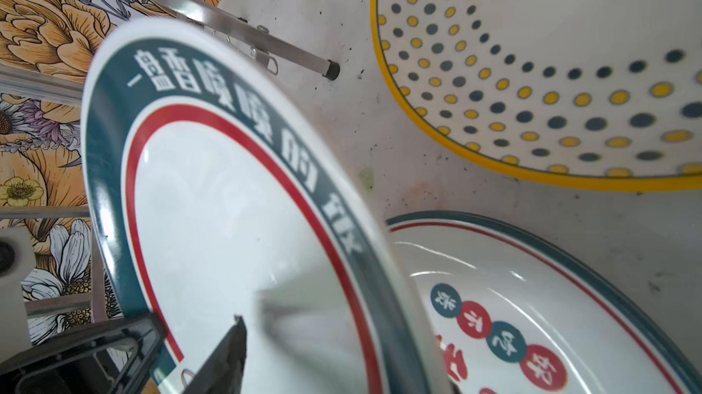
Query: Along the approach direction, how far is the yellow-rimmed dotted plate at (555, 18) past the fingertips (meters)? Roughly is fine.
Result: Something like 0.09 meters.
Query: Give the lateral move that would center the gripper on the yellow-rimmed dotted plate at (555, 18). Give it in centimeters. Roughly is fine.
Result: Approximately 11 centimeters right.
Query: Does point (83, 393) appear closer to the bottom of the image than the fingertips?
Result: Yes.
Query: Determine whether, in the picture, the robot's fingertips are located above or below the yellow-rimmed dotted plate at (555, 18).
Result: In the picture, the robot's fingertips are below the yellow-rimmed dotted plate at (555, 18).
